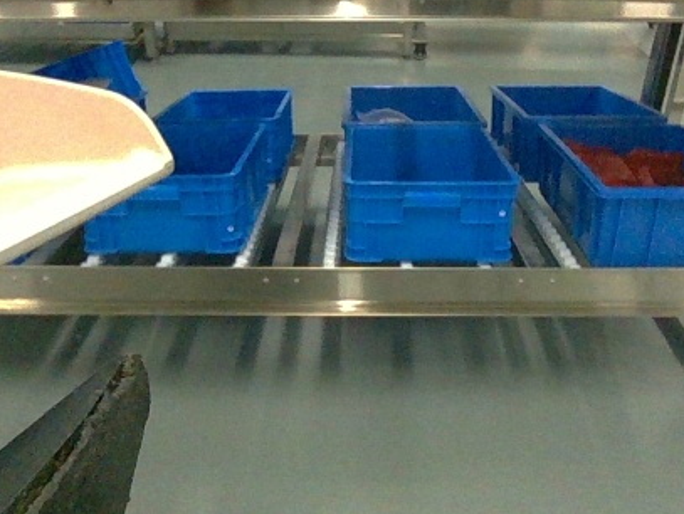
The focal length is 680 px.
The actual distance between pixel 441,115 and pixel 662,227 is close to 0.88 m.
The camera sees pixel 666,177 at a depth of 1.49 m.
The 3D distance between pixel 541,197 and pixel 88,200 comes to 1.53 m.
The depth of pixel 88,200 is 0.25 m.
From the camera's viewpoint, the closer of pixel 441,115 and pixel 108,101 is pixel 108,101.
